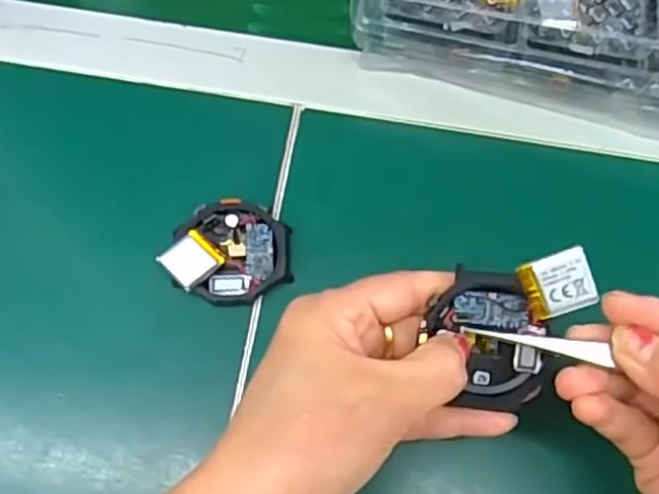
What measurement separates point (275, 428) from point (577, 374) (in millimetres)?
104

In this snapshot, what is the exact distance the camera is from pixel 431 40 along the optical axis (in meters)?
0.342

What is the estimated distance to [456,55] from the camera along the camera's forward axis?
0.346 meters

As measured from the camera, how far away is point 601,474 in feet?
0.986

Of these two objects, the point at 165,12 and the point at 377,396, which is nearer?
the point at 377,396

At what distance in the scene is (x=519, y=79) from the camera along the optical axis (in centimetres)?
34.5

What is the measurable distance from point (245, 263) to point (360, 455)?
0.124 metres

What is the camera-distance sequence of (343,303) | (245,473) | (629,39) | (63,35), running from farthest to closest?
1. (63,35)
2. (629,39)
3. (343,303)
4. (245,473)

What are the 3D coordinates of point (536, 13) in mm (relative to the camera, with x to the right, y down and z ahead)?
(104, -117, 334)

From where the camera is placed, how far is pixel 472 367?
25.7 centimetres

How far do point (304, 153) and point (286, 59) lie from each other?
5.8 centimetres

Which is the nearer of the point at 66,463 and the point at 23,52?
the point at 66,463

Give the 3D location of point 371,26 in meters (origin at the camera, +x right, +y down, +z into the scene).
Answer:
(0.021, -0.111, 0.337)

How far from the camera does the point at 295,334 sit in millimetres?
231

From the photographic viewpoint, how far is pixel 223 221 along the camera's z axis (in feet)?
1.043

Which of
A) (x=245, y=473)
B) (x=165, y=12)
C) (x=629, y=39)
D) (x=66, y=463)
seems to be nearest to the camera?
(x=245, y=473)

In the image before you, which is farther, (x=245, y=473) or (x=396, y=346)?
(x=396, y=346)

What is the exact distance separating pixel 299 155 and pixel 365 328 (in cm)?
12.9

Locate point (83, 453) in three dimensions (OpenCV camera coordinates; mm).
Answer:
(-103, 86, 284)

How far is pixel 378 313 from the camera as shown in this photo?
0.796ft

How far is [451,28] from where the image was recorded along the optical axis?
0.339 meters

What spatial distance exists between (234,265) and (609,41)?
0.214 metres

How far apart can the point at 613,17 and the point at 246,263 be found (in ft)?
0.725
